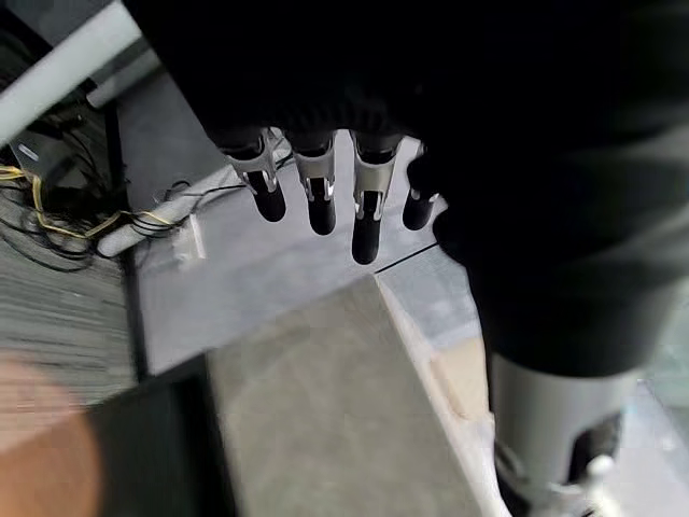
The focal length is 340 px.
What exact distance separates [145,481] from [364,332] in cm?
21.0

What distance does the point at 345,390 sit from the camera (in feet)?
0.811

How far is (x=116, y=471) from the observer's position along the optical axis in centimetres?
27.9

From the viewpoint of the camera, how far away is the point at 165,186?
0.984 meters

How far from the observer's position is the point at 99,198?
956mm

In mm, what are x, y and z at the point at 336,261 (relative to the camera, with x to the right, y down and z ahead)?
(-32, -44, 795)

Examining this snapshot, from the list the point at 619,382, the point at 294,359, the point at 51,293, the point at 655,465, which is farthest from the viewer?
the point at 51,293

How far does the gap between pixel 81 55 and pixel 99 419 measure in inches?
24.00

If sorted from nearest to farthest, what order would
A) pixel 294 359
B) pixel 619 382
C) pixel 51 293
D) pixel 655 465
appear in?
pixel 619 382, pixel 294 359, pixel 655 465, pixel 51 293

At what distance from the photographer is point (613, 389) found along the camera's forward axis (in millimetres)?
64

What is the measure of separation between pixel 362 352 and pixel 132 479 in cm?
21.1

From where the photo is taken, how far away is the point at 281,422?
25.2cm

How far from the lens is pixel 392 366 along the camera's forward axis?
244 mm

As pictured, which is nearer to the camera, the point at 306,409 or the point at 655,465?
the point at 306,409

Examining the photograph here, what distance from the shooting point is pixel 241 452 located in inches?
10.02

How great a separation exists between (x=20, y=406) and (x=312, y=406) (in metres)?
0.746

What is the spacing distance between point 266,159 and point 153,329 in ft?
2.879

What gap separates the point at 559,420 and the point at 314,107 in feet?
0.276

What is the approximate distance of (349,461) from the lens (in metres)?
0.232

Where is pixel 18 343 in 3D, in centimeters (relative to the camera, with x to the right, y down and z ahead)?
(-67.7, 12.8, 69.8)

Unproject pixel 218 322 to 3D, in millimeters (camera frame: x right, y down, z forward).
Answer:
(-318, 103, 823)

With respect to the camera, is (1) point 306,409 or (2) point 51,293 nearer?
(1) point 306,409

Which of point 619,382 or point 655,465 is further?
point 655,465
